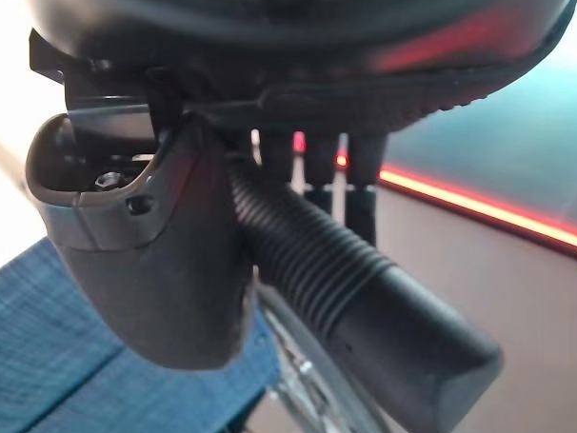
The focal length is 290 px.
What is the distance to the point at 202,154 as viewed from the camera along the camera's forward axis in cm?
6.2

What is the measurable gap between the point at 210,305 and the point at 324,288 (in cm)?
2.8

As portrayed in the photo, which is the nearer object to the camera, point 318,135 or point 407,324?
point 407,324

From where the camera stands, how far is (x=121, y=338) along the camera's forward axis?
0.240ft

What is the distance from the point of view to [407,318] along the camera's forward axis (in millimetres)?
62

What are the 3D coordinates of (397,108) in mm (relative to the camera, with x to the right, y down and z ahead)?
(24, -24, 64)

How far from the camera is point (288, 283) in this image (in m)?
0.073

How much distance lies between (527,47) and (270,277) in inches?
2.89

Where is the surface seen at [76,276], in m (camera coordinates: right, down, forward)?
(-0.047, 0.013, 0.063)

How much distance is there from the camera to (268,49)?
5.1 centimetres

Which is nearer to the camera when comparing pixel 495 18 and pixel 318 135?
pixel 495 18

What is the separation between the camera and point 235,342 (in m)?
0.081

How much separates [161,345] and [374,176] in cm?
8.3

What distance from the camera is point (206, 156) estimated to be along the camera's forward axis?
2.49 inches

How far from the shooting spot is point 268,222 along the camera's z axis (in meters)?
0.076

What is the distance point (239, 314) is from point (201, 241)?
2.7 centimetres
